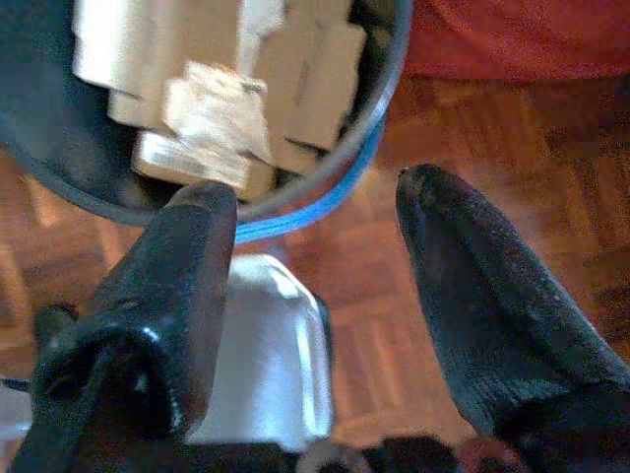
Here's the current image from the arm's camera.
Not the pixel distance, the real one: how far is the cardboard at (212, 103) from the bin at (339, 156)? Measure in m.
about 0.184 m

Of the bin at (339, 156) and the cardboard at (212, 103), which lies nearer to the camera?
the bin

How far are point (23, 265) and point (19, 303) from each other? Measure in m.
about 0.054 m

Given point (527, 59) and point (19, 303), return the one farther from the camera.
point (19, 303)

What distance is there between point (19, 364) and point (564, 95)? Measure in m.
about 0.851 m

